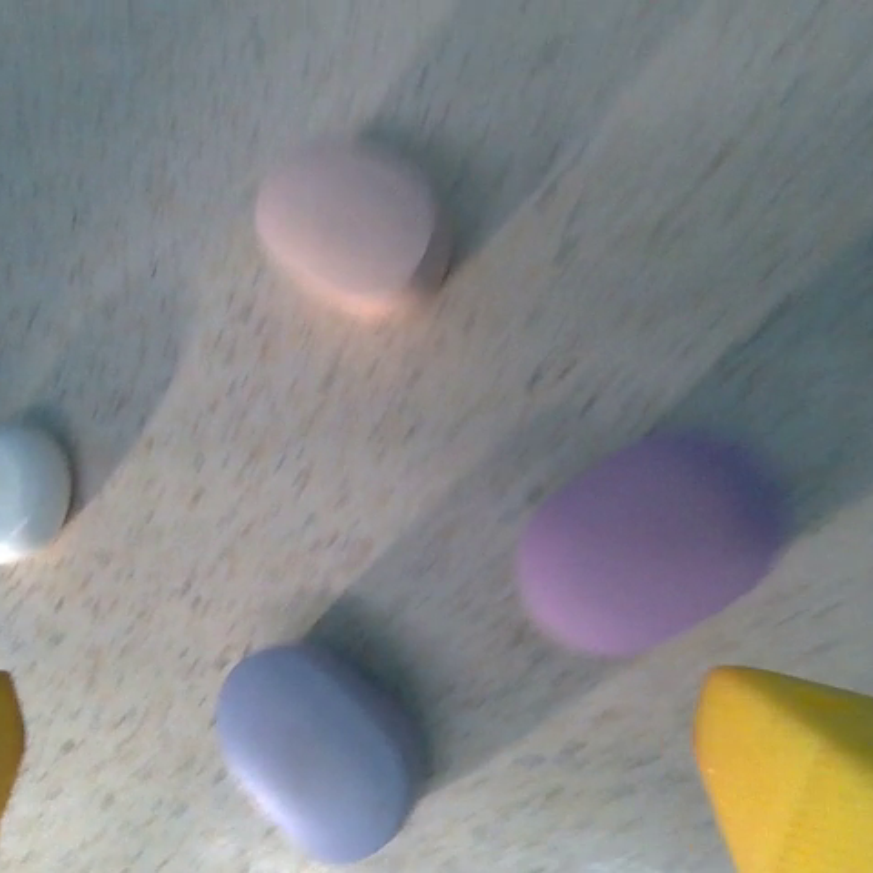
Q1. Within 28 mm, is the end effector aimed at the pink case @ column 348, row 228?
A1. no

